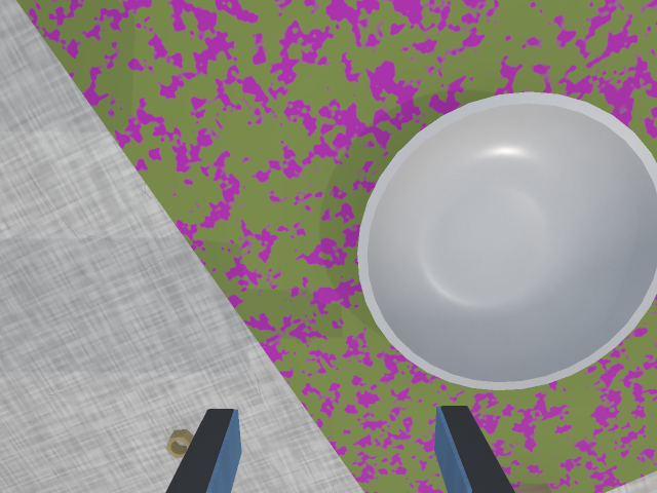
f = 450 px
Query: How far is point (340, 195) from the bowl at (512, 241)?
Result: The actual distance between point (340, 195) and the bowl at (512, 241) is close to 6.1 centimetres.
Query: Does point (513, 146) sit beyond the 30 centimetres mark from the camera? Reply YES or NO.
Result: NO
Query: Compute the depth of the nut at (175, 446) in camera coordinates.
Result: The depth of the nut at (175, 446) is 18.4 centimetres.
